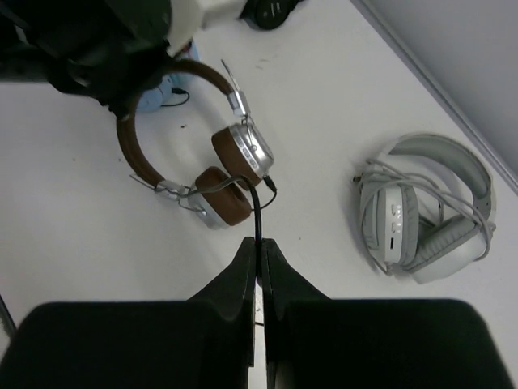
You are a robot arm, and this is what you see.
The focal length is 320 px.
need width of the headphones at (430, 254)
In centimetres, please. A rough figure will do. Answer in a sentence.
Answer: To fit around the headphones at (430, 254), the fingers should spread 19 cm.
Which is nearer to the camera, would you say: the headphones at (430, 254) or the brown headband? Answer in a sentence.
Answer: Looking at the headphones at (430, 254) and the brown headband, what sits nearer the lens is the brown headband.
